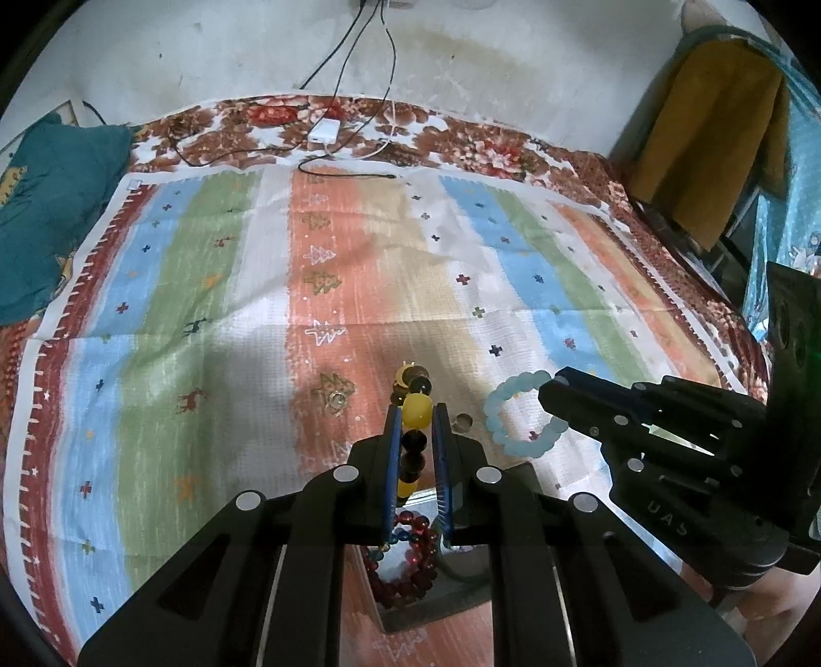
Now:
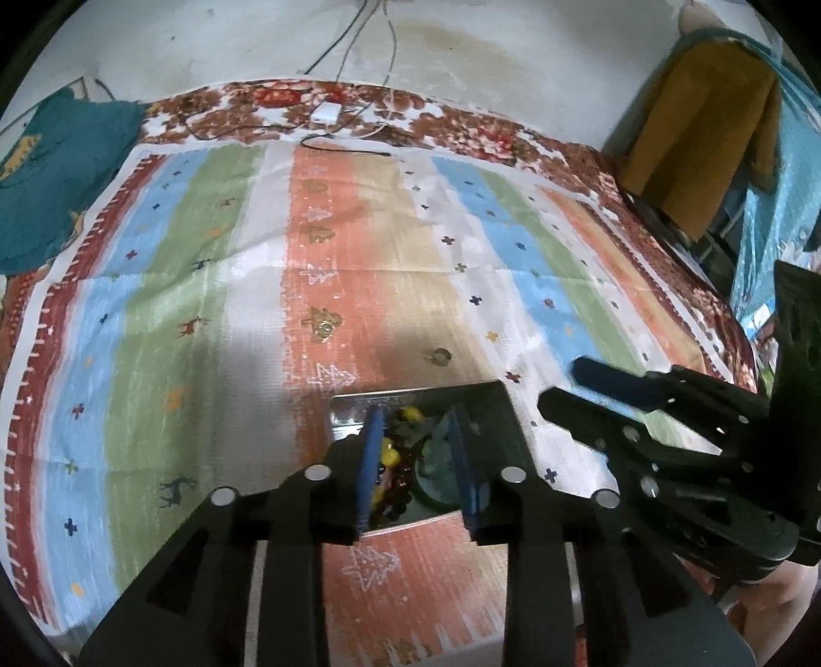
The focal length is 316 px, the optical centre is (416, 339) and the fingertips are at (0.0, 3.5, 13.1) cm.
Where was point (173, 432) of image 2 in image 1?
[189, 523]
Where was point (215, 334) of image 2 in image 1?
[218, 411]
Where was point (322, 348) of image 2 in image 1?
[336, 422]
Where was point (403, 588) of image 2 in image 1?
[431, 657]
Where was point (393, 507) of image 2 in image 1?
[419, 587]
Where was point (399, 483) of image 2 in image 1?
[426, 564]
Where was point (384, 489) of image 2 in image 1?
[408, 565]
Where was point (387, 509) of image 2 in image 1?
[413, 588]
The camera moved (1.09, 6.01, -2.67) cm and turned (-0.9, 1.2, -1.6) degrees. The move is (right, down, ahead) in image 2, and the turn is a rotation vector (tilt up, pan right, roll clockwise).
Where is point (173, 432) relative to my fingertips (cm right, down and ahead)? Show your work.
Match in image 1: (189, 523)
Lens distortion: too large to triangulate
Depth by eye ≈ 19.5 cm
Right of the camera ≈ -20.0 cm
Down from the camera ≈ 7.7 cm
From the fingertips = (right, down, depth) − fingertips = (-20.0, 7.7, 19.5) − (0.0, 3.5, 13.1) = (-20.0, 4.2, 6.4) cm
Between the fingers? no
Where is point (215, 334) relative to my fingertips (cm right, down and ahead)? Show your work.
Match in image 1: (218, 411)
Lens distortion: too large to triangulate
Depth by eye ≈ 26.4 cm
Right of the camera ≈ -19.7 cm
Down from the camera ≈ -0.5 cm
From the fingertips = (right, down, depth) − fingertips = (-19.7, -0.5, 26.4) − (0.0, 3.5, 13.1) = (-19.7, -4.0, 13.3) cm
Between the fingers? no
